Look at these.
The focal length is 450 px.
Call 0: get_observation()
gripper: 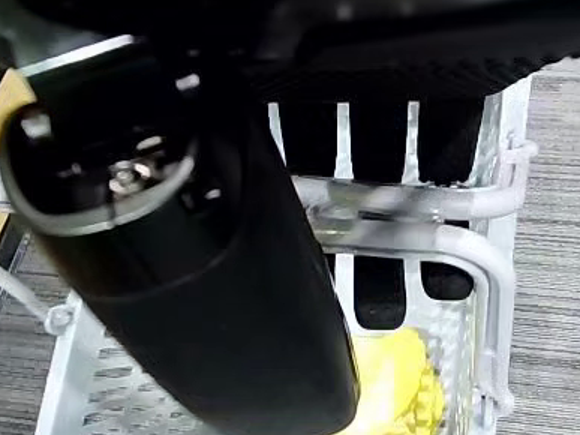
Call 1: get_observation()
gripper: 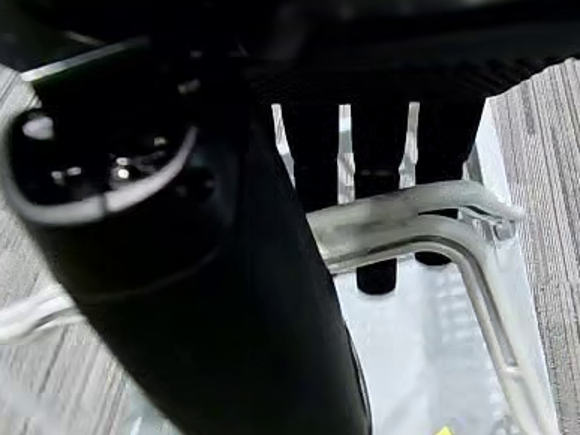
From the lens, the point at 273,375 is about 7cm away.
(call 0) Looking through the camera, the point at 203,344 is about 8cm away.
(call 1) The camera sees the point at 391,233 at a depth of 11cm.
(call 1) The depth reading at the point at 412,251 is 12cm.
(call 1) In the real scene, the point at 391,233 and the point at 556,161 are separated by 76cm, point to point.
